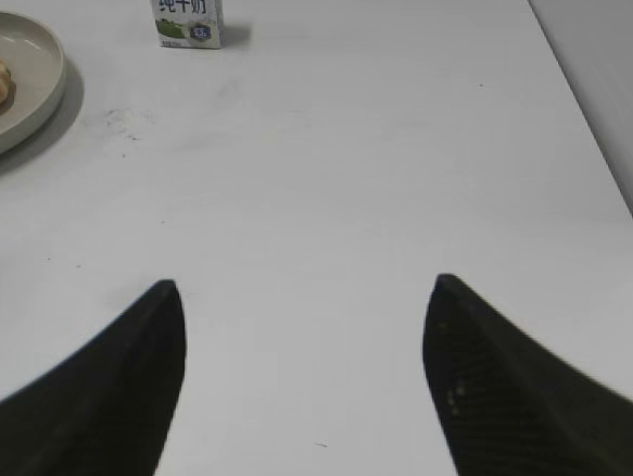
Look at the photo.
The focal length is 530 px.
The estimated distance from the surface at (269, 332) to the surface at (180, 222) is 0.124 meters.
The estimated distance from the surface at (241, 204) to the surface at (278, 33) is 0.239 meters.
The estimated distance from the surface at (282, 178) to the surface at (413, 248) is 0.127 meters.
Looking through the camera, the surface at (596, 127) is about 0.486 meters away.
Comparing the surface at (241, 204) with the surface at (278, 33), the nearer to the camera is the surface at (241, 204).
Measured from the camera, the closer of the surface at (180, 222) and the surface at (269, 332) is the surface at (269, 332).
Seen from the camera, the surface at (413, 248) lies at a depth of 0.404 meters.
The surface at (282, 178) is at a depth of 0.453 meters.
